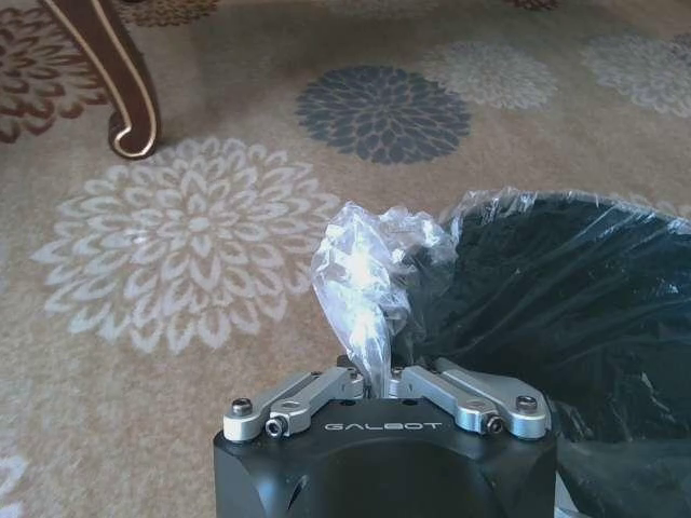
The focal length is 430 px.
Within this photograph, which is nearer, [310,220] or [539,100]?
[310,220]

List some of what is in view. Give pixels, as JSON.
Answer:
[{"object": "trash bin", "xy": [561, 313]}, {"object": "clear liner", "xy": [362, 271]}]

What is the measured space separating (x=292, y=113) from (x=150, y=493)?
2.313 ft

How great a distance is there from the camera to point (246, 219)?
0.682 meters

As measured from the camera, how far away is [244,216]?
0.685 m

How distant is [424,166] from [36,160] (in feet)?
2.255

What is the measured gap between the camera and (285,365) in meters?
0.533

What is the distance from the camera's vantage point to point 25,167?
2.353 feet

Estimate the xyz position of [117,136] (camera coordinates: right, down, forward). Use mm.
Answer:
(-389, -217, 714)

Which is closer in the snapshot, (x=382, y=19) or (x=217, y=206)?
(x=217, y=206)

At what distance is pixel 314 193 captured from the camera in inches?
28.75

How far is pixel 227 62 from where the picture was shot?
3.233 ft

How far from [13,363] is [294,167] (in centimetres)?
49.8

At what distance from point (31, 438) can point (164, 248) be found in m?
0.284

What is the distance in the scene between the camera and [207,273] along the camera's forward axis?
61.1cm

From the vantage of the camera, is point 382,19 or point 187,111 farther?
point 382,19

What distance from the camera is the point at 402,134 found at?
85.8 cm

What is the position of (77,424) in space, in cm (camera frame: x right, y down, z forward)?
(-30.0, 17.8, 46.9)
